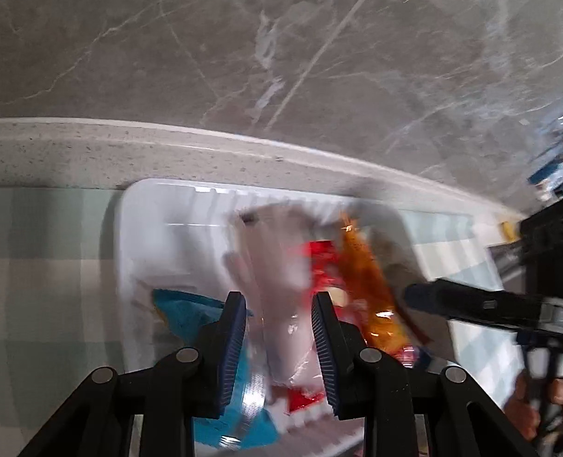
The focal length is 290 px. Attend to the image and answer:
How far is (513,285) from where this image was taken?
885 mm

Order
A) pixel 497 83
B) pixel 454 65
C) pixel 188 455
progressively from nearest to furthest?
1. pixel 188 455
2. pixel 454 65
3. pixel 497 83

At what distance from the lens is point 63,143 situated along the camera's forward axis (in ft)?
0.427

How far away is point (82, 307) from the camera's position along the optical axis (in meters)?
0.139

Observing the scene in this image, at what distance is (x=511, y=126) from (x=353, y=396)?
37.5cm

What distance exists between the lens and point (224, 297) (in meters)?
0.192

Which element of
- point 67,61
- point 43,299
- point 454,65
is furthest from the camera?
point 454,65

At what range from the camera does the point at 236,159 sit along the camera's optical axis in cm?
19.5

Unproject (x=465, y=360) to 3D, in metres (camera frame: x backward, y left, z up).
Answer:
(-0.298, -0.246, -0.175)

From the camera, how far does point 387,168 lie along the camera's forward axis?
0.284m

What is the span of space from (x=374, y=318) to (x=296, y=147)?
14.0 centimetres

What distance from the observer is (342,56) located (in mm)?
151

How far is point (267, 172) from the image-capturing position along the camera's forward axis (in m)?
0.215

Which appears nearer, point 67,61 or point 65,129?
point 67,61

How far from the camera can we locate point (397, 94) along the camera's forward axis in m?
0.190

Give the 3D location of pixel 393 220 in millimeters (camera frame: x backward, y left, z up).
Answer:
(-300, -123, 9)

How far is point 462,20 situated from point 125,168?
24.9 cm

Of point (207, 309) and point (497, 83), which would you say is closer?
point (207, 309)

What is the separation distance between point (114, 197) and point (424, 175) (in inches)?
13.05

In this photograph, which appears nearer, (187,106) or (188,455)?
(188,455)

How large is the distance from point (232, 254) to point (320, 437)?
0.148 m

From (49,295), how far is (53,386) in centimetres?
5.6

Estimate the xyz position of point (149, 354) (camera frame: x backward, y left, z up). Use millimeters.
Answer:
(-137, 73, -70)
